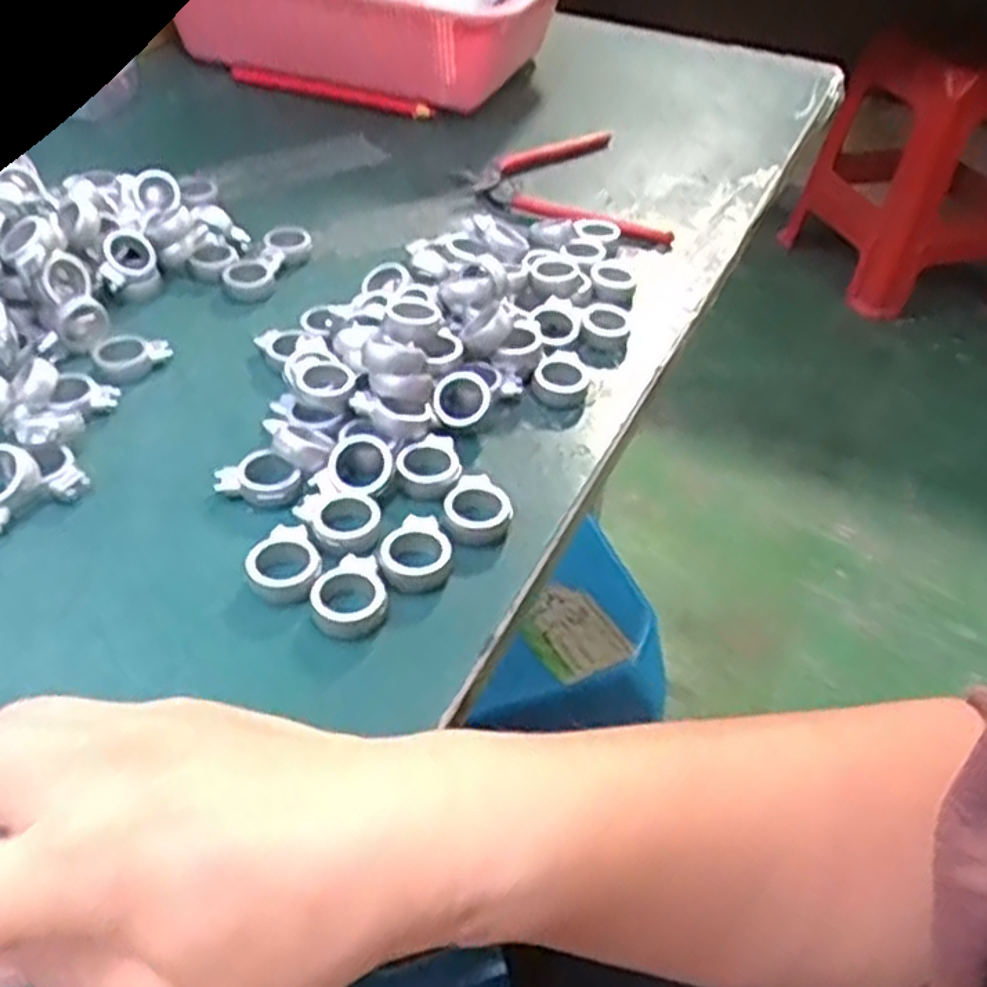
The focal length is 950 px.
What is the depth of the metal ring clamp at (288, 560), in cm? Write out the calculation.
Edges: (282, 524), (282, 605)
Physical size across the view ≈ 2.9 cm
Size in pixels = 605 - 524 = 81 px
Depth = focal length × physical size / size in pixels = 950 × 2.9 / 81 = 34.0 cm
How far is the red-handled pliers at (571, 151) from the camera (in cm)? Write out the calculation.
Edges: (460, 178), (673, 232)
Physical size across the view ≈ 13.7 cm
Size in pixels = √((673 - 460)² + (232 - 178)²) = 220 px
Depth = focal length × physical size / size in pixels = 950 × 13.7 / 220 = 59.2 cm
